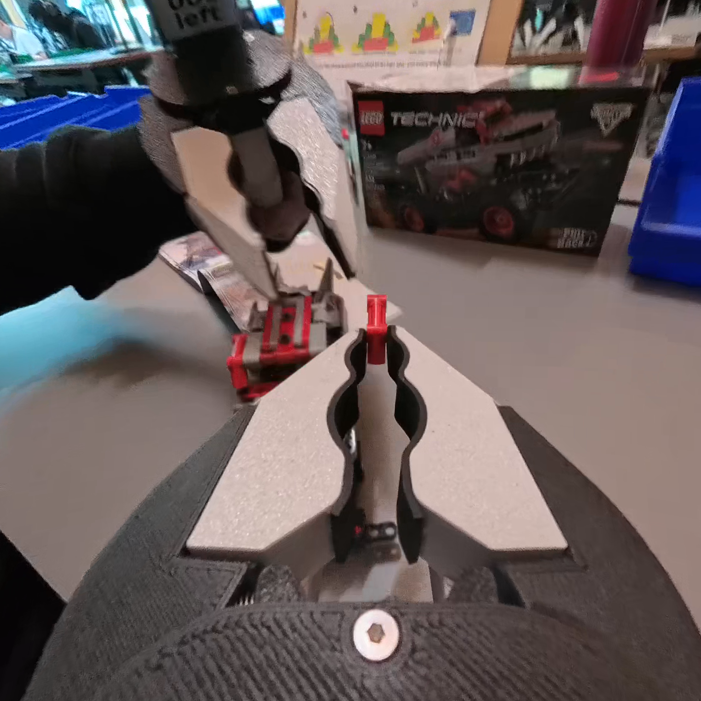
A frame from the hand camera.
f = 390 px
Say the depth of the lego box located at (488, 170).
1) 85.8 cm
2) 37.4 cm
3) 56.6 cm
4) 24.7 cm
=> 2
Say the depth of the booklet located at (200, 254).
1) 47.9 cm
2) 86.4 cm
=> 1
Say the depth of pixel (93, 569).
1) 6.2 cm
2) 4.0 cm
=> 1
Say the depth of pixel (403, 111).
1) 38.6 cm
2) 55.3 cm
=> 1
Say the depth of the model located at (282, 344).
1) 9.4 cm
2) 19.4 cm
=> 2
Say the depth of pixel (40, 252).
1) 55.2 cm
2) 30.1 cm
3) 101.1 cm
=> 2
